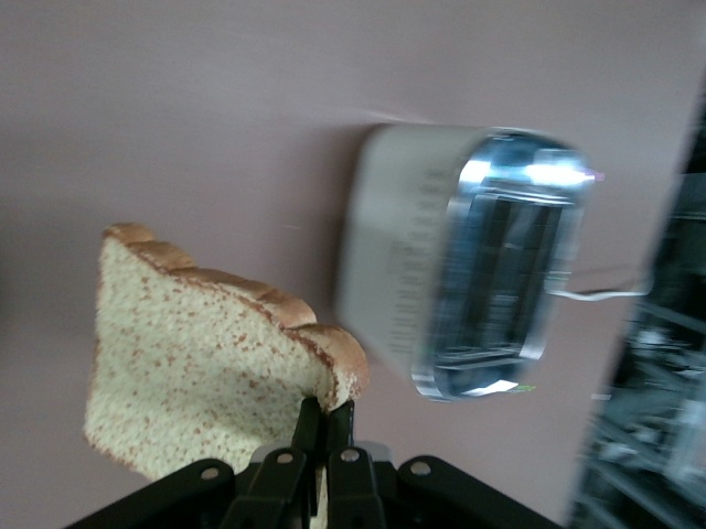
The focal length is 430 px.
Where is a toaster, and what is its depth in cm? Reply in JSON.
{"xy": [464, 215], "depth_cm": 32.8}
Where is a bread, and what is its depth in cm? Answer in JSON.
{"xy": [210, 360], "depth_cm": 16.7}
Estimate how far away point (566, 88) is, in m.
0.58
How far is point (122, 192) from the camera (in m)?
0.37
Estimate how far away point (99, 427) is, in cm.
18.7
